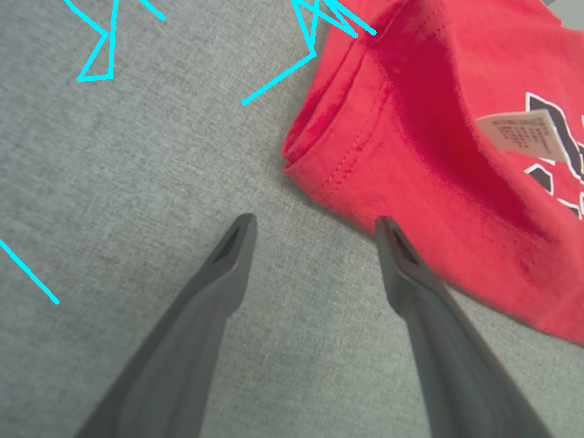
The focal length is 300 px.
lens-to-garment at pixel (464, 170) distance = 4.8 inches.
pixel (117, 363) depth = 3.8 inches.
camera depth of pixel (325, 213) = 4.7 inches.
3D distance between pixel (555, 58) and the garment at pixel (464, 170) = 6.6 inches.
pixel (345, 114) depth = 4.3 inches.
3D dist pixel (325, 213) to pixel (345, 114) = 1.5 inches.
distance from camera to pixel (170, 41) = 4.2 inches.
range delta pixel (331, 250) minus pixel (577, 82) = -3.4 inches.
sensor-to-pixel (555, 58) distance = 7.6 inches.
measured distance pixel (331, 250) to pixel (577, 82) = 9.9 inches.
